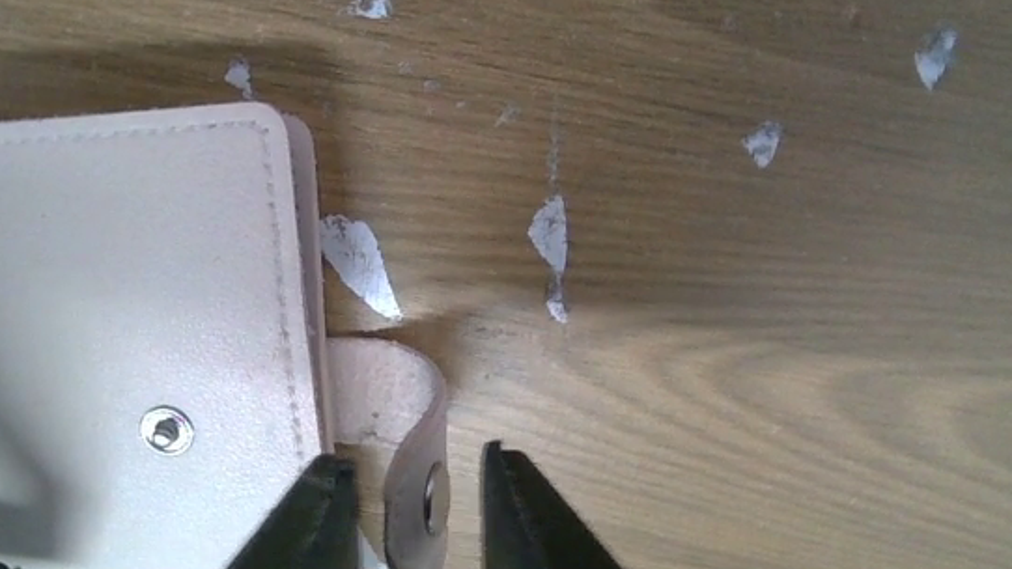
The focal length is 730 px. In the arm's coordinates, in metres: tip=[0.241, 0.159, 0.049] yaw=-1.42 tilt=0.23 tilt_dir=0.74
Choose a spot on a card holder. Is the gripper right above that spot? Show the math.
Card holder: at (105, 277)
Where the gripper would land: (447, 370)
Gap right in the picture: about -0.051 m
Gap up in the picture: about 0.022 m
Picture right, in the arm's axes = (cos(yaw), sin(yaw)) = (cos(-1.42), sin(-1.42)) = (0.150, -0.989)
Picture up, in the arm's axes = (-sin(yaw), cos(yaw)) = (0.989, 0.150)
Move = gap right * picture right + gap up * picture up = -0.051 * (0.150, -0.989) + 0.022 * (0.989, 0.150) = (0.014, 0.054) m
New position = tip + move = (0.241, 0.159) + (0.014, 0.054) = (0.255, 0.213) m
Distance to move = sqrt(0.014^2 + 0.054^2) = 0.056 m
Lined up (within 0.02 m)? 0.056 >= 0.02, so no
